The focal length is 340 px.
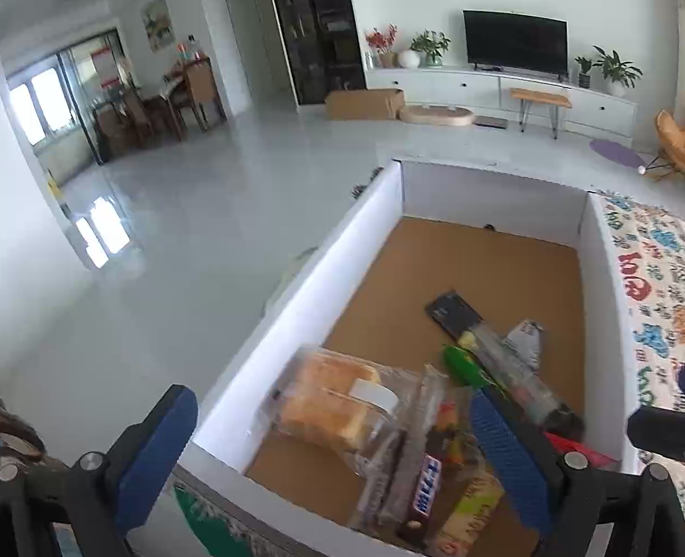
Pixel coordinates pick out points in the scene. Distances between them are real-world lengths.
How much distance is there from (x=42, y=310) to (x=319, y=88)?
115.34 inches

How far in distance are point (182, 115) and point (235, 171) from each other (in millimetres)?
1867

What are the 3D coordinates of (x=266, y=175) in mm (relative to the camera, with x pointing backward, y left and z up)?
(-2185, 506, 691)

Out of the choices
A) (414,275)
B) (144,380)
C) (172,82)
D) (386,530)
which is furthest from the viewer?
(172,82)

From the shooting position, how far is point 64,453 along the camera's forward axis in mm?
832

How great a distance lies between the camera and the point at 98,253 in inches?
71.33

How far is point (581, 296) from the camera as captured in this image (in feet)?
1.18

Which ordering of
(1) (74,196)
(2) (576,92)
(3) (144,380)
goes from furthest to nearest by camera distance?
(1) (74,196), (2) (576,92), (3) (144,380)

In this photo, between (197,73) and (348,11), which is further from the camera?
(197,73)

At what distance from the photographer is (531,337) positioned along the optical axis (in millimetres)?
315

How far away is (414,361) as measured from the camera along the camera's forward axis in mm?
337

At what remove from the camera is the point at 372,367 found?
0.29m

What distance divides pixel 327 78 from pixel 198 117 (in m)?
1.56

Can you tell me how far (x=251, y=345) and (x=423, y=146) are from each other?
7.145 feet

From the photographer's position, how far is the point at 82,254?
6.080 feet

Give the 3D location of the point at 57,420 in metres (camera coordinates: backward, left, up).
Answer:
(-0.934, 1.159, -0.568)

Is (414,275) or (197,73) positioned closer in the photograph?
(414,275)

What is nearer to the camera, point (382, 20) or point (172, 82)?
point (382, 20)

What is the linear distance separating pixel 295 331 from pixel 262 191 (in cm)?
186.5

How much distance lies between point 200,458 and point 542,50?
3.06m

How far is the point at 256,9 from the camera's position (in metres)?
2.92

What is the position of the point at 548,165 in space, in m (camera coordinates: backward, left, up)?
(-1.742, -1.269, 0.704)

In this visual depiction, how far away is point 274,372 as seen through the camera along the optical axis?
285 millimetres
